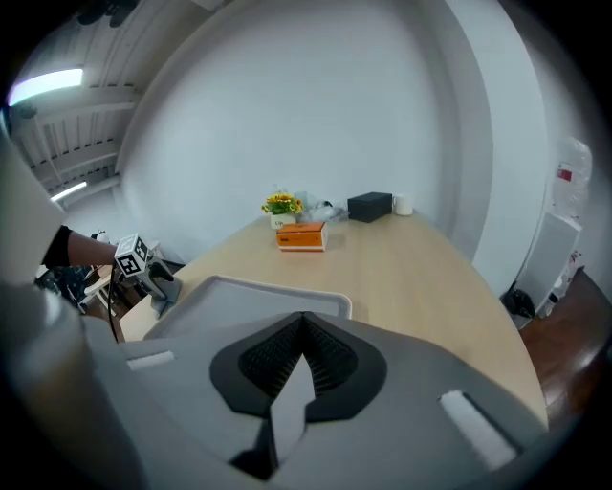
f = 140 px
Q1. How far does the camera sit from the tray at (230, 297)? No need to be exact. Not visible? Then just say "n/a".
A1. Depth: 31cm.

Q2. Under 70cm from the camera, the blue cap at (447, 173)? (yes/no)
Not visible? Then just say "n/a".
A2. n/a

